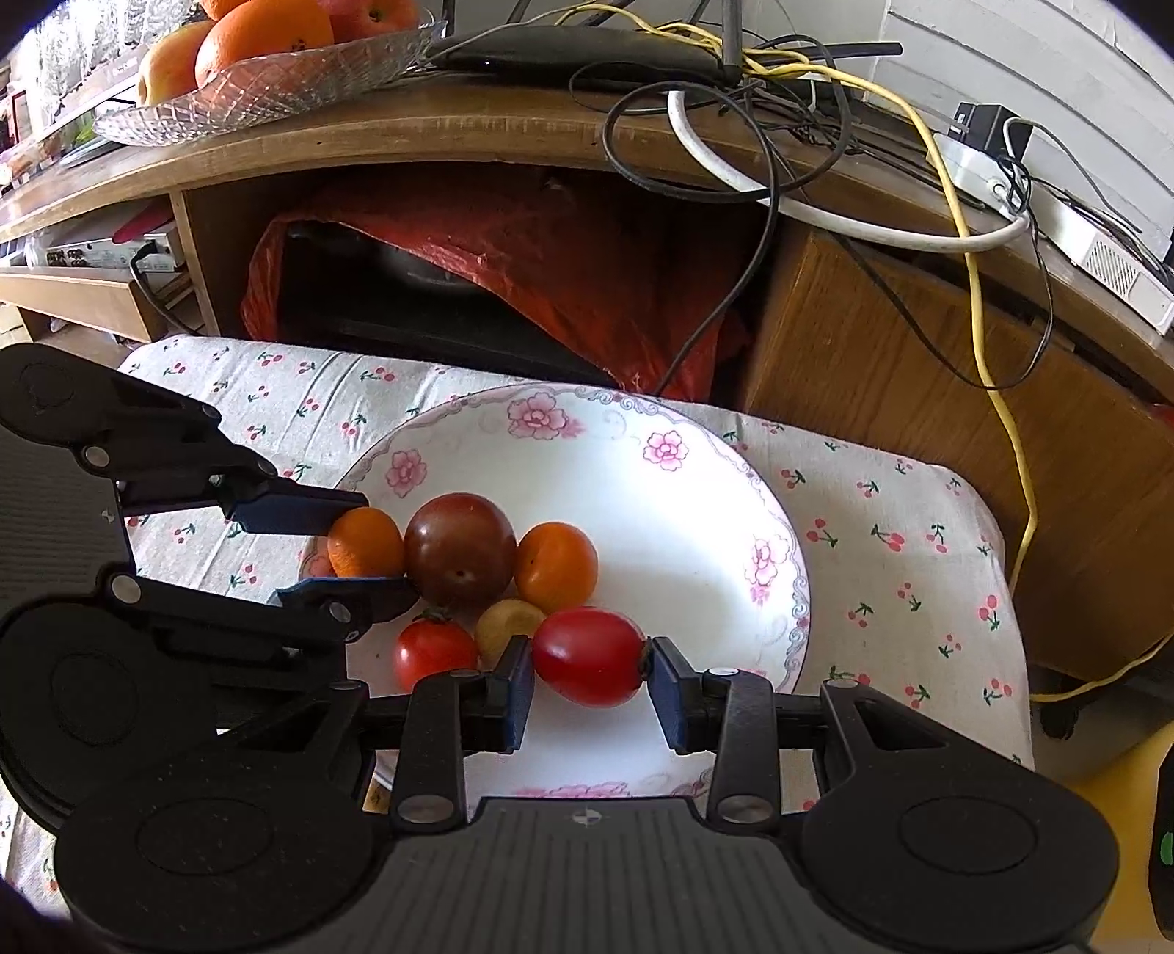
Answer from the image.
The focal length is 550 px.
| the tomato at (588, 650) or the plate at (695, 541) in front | the tomato |
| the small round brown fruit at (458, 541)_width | 4 centimetres |
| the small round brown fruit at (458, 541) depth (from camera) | 18 centimetres |
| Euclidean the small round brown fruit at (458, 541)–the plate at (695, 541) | 10 centimetres |
